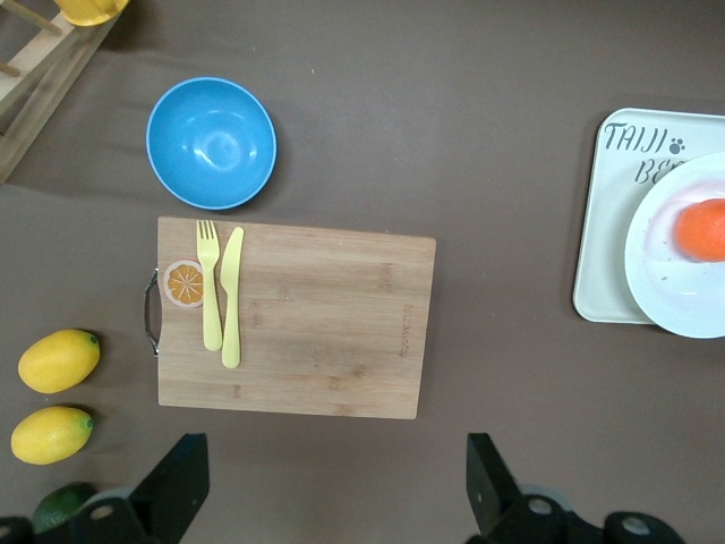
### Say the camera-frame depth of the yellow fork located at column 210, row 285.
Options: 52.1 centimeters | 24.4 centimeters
52.1 centimeters

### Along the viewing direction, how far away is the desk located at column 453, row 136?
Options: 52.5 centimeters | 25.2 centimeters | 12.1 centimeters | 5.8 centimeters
52.5 centimeters

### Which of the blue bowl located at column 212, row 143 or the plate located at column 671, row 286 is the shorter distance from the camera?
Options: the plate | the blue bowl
the blue bowl

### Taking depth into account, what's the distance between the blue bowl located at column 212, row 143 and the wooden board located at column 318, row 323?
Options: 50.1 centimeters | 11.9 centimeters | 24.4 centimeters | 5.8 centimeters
24.4 centimeters

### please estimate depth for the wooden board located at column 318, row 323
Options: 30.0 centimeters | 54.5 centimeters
54.5 centimeters

